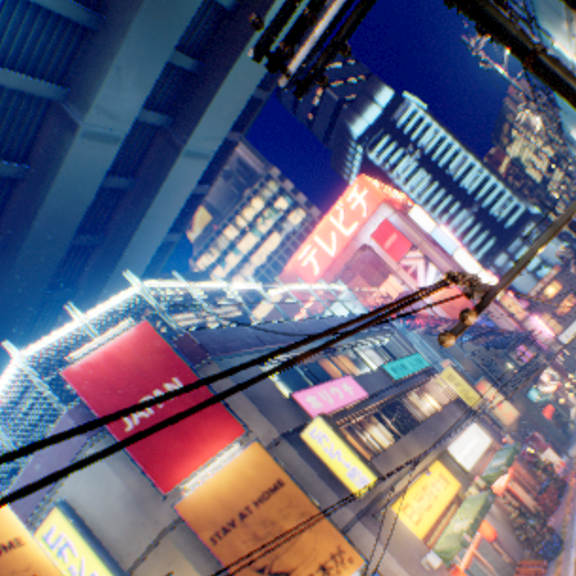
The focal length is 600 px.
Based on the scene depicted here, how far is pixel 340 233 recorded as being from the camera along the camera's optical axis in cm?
6883

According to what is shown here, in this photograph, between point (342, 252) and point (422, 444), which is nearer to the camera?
point (422, 444)

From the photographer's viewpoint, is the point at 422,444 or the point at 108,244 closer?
the point at 422,444

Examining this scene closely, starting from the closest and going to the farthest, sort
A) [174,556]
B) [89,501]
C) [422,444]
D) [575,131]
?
1. [174,556]
2. [89,501]
3. [422,444]
4. [575,131]

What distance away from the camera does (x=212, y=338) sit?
18481 mm

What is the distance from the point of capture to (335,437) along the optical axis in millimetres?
16554

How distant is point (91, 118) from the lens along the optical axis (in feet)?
82.0

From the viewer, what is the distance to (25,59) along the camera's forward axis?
23903mm

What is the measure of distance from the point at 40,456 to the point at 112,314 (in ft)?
61.5

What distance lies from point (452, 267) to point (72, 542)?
53000 millimetres

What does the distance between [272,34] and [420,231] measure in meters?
61.2

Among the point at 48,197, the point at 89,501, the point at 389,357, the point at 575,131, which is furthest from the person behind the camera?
the point at 389,357

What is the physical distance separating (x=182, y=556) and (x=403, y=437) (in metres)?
9.42

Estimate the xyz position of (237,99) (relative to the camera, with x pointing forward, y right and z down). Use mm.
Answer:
(29494, -1964, -8320)

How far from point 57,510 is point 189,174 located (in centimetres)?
1853

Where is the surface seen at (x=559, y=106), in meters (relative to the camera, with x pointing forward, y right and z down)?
(22.68, 10.51, -6.90)

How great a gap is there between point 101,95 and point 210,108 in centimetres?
550

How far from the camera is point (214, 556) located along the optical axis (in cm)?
1479

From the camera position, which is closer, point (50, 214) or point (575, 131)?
point (575, 131)

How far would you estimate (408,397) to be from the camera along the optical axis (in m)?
26.6

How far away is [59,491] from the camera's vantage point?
54.7 ft

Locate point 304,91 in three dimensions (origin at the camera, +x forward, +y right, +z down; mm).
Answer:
(6218, 229, -1866)

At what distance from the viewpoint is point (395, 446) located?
2027 centimetres
